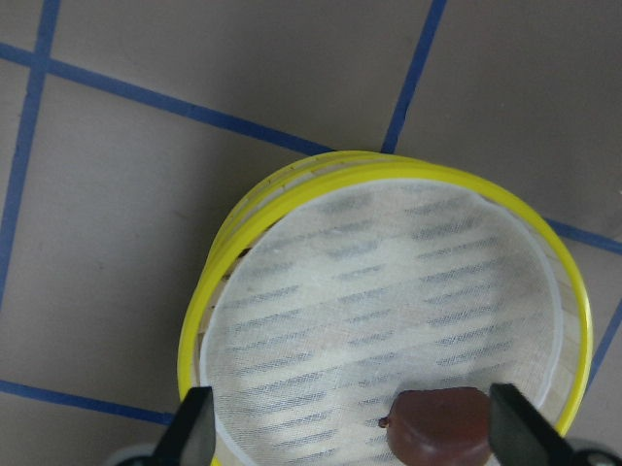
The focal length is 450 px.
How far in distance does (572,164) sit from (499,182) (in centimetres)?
6.1

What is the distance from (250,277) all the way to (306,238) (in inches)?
1.45

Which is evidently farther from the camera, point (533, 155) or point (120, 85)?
point (533, 155)

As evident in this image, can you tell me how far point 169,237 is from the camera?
1.077ft

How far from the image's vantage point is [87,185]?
1.029ft

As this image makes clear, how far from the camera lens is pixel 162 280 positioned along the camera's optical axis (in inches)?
13.18

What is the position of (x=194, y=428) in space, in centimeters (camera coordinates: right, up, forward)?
(-3.3, -5.4, 12.4)

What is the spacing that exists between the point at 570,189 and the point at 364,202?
0.207m

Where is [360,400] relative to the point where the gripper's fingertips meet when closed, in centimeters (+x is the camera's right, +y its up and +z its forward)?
(1.6, -4.5, 11.6)

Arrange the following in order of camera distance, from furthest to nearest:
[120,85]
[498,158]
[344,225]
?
[498,158]
[120,85]
[344,225]

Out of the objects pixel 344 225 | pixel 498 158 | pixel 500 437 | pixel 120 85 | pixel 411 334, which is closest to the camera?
pixel 500 437

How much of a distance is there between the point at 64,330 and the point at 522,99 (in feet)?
1.255

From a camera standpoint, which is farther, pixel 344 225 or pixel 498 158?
pixel 498 158

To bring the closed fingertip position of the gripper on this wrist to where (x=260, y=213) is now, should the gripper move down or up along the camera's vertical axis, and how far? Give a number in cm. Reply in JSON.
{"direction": "up", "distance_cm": 6.7}

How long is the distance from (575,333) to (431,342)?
78mm

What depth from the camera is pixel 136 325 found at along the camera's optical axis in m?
0.341

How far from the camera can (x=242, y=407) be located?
26.5 cm

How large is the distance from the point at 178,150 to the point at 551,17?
28.3 centimetres

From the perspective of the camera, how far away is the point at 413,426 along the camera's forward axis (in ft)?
0.832

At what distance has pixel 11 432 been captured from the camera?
0.350 metres

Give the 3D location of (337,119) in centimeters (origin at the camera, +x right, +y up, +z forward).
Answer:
(1.6, 8.0, 32.2)

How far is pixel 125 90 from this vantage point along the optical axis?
11.89 inches

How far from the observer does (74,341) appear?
0.339 meters

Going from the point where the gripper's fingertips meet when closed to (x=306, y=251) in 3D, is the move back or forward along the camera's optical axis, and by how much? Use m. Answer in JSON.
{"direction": "forward", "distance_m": 0.089}

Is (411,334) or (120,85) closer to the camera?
(411,334)

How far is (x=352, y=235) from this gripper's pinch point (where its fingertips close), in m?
0.107

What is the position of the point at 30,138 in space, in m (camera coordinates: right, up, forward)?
(-0.192, 0.063, 0.303)
